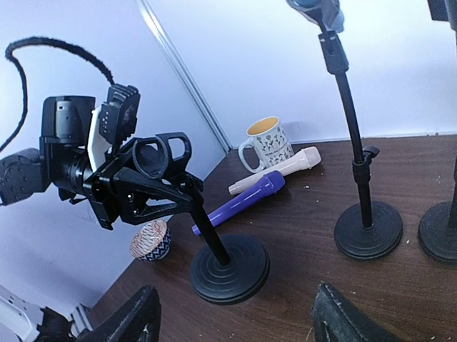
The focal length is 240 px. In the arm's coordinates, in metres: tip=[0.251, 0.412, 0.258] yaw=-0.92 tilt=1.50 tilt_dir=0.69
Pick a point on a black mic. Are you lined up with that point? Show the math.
Black mic: at (324, 12)
Where the gripper would land if lowered vertically: below the picture
Gap right in the picture ≈ 0.128 m
Gap up in the picture ≈ 0.154 m
Picture right, in the arm's axes = (cos(yaw), sin(yaw)) = (cos(-0.92), sin(-0.92)) = (0.606, -0.796)
Picture up, in the arm's axes = (-sin(yaw), cos(yaw)) = (0.796, 0.606)
Move = gap right · picture right + gap up · picture up = 0.128 · (0.606, -0.796) + 0.154 · (0.796, 0.606) = (0.200, -0.009) m
Target = tip + move = (0.251, 0.412) + (0.200, -0.009) = (0.451, 0.403) m
Distance to move = √(0.200² + (-0.009)²) = 0.200 m
Lined up (within 0.02 m)? 0.200 ≥ 0.02, so no
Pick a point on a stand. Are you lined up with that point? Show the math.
Stand: at (368, 229)
Where the gripper would land if lowered vertically: below the picture
Gap right in the picture ≈ 0.118 m
Gap up in the picture ≈ 0.185 m
Picture right, in the arm's axes = (cos(yaw), sin(yaw)) = (cos(-0.92), sin(-0.92)) = (0.606, -0.796)
Picture up, in the arm's axes = (-sin(yaw), cos(yaw)) = (0.796, 0.606)
Move = gap right · picture right + gap up · picture up = 0.118 · (0.606, -0.796) + 0.185 · (0.796, 0.606) = (0.219, 0.018) m
Target = tip + move = (0.251, 0.412) + (0.219, 0.018) = (0.470, 0.430) m
Distance to move = √(0.219² + 0.018²) = 0.220 m
Lined up (within 0.02 m)? 0.220 ≥ 0.02, so no
